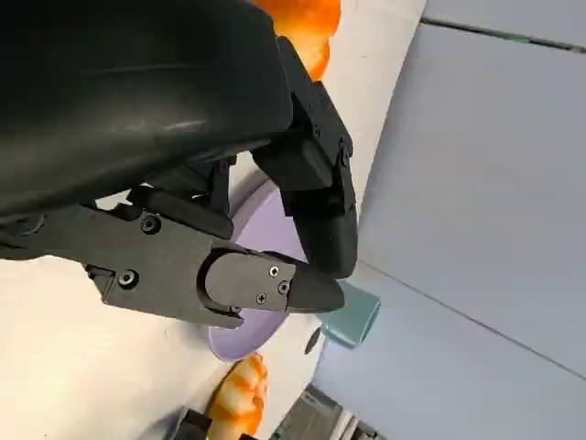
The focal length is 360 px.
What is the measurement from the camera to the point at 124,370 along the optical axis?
25.1 cm

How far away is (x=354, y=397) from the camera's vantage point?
79.7cm

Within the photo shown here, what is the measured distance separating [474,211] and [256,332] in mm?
358

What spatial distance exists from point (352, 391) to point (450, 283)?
37.6 centimetres

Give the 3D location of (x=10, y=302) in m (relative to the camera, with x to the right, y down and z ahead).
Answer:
(-0.130, 0.037, 0.161)

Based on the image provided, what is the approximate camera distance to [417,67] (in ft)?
1.67

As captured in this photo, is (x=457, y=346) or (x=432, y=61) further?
(x=457, y=346)

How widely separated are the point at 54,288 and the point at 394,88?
0.48 meters

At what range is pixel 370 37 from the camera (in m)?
0.38

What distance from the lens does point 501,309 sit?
545mm

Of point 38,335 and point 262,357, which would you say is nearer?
point 38,335

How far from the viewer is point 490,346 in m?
0.57

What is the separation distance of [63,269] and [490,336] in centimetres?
59.7

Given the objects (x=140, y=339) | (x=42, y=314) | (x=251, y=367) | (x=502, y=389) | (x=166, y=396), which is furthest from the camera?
(x=502, y=389)

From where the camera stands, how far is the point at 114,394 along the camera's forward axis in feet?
0.82

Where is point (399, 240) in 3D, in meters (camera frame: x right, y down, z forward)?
(0.172, 0.033, 0.612)

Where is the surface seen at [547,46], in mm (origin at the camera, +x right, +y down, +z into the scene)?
(296, -209, 424)

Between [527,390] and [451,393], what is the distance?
0.13 metres

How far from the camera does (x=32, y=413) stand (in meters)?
0.20

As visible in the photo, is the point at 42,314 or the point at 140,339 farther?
the point at 140,339

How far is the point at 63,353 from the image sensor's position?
0.20m

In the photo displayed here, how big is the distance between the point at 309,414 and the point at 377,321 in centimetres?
129.8

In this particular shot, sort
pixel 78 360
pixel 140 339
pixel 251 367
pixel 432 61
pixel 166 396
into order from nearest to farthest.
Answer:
pixel 78 360 → pixel 140 339 → pixel 166 396 → pixel 251 367 → pixel 432 61
